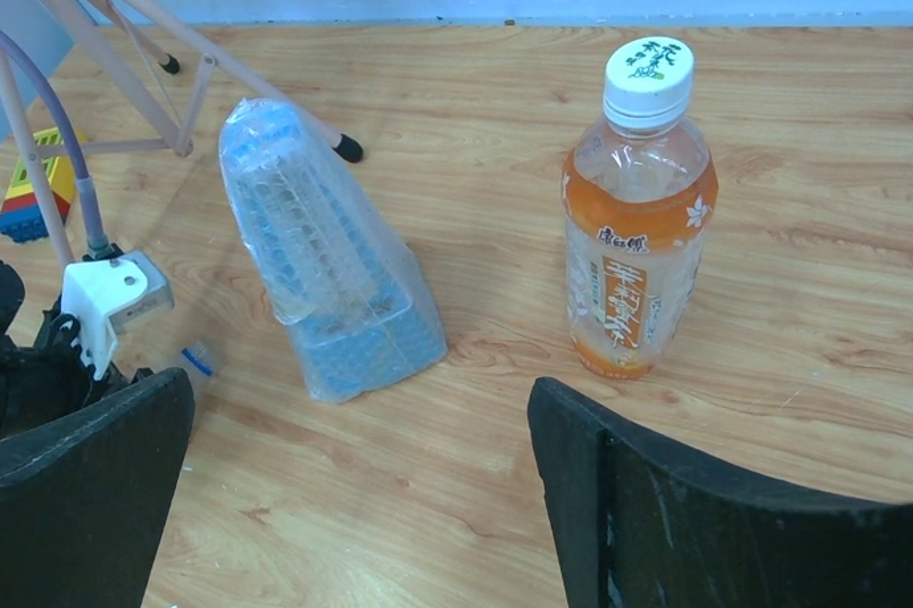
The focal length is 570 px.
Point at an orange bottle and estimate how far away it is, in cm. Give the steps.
Position in the image: (638, 225)
Edge pixels: (565, 207), (714, 207)
Size in pixels = 714 - 565 = 149 px
Real size ≈ 6.1 cm
Distance = focal length * real size / size in pixels = 570 * 6.1 / 149 = 23.3 cm
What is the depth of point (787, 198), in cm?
39.4
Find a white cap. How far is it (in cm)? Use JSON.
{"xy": [647, 62], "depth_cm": 20.3}
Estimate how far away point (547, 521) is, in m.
0.351
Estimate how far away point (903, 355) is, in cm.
33.2
